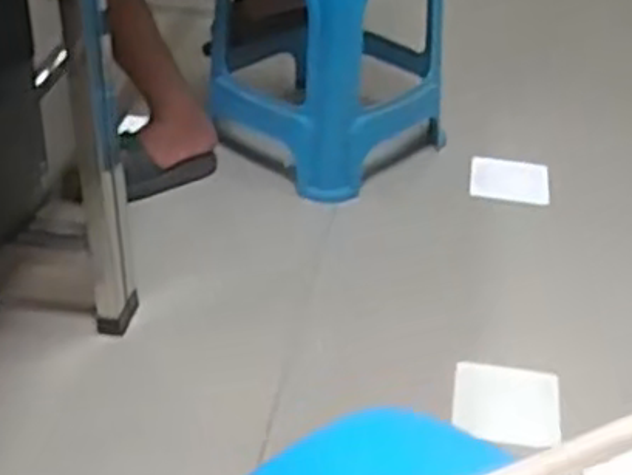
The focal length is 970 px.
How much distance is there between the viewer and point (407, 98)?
1.65 metres

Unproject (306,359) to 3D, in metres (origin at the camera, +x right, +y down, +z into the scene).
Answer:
(-0.012, 0.162, 1.278)

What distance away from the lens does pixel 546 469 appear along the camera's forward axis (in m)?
0.33

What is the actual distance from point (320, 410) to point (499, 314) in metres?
0.31

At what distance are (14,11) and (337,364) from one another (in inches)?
23.27

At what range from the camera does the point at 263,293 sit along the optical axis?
139.3cm

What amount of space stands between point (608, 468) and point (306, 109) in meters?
1.24

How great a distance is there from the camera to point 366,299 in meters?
1.38

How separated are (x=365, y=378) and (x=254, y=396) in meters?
0.14

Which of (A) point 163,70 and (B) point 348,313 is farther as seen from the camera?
(A) point 163,70

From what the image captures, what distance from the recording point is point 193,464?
1.13m

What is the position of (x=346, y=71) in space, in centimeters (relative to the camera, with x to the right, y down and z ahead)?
(4.8, -25.3, 149.8)

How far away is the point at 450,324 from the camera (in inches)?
51.74

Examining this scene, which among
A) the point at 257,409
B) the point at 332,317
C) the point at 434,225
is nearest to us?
the point at 257,409

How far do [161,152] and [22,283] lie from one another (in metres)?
0.37

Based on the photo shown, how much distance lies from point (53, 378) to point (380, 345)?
0.43m

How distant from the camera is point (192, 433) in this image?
3.827 ft

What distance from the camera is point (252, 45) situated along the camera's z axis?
1.70 metres

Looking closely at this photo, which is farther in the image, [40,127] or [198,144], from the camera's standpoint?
[198,144]

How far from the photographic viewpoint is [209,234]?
4.866ft

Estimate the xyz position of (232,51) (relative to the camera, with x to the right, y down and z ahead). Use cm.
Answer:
(-14.4, -32.1, 170.0)

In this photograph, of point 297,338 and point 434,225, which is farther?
point 434,225

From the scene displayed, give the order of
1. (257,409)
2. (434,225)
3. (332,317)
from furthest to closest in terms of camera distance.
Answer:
(434,225) > (332,317) > (257,409)
